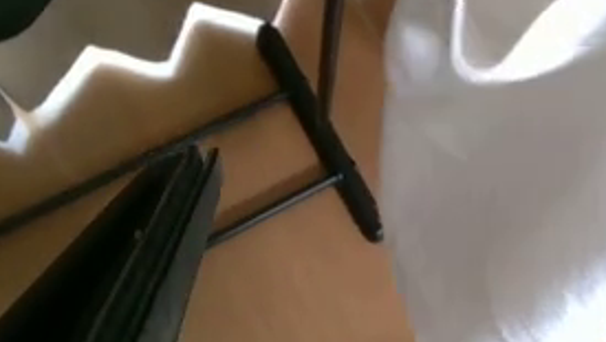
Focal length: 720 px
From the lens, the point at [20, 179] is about 1.165m away.
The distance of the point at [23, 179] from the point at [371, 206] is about 0.533m.
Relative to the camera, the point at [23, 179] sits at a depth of 1.165m.
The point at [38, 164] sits 1.172m from the camera.
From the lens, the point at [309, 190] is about 1.156m away.
